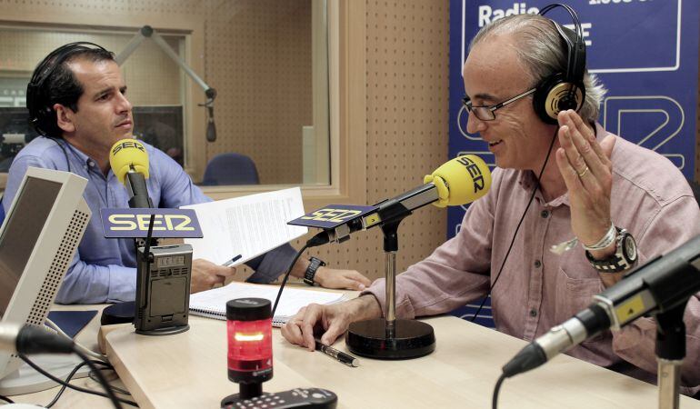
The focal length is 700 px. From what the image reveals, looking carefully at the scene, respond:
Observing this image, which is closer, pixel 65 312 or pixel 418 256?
pixel 65 312

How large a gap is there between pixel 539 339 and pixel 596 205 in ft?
1.73

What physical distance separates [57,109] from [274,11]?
1404 millimetres

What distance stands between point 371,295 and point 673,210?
0.60 m

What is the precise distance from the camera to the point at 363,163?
298cm

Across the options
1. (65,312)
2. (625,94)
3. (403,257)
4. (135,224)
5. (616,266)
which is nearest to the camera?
(616,266)

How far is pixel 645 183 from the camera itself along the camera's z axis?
4.24 ft

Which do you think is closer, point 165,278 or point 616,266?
point 616,266

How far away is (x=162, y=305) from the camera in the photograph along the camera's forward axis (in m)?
1.34

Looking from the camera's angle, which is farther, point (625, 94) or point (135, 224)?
point (625, 94)

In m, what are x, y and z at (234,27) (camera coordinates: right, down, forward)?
(-0.53, -0.81, 3.21)

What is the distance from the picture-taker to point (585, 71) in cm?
139

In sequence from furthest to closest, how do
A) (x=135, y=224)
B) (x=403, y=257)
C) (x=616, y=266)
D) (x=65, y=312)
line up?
(x=403, y=257), (x=65, y=312), (x=135, y=224), (x=616, y=266)

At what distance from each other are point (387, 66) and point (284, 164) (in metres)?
0.64

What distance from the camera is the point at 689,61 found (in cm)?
248

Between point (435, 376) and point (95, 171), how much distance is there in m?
1.30

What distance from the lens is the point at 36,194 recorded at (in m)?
1.18

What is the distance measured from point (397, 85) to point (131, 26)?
1164mm

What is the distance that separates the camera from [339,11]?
297 centimetres

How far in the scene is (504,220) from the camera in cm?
157

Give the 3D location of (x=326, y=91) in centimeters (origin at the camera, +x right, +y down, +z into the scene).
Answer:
(-10, -50, 310)

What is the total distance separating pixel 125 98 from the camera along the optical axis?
7.13 ft

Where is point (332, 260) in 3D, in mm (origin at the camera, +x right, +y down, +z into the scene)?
(-75, 238, 2971)
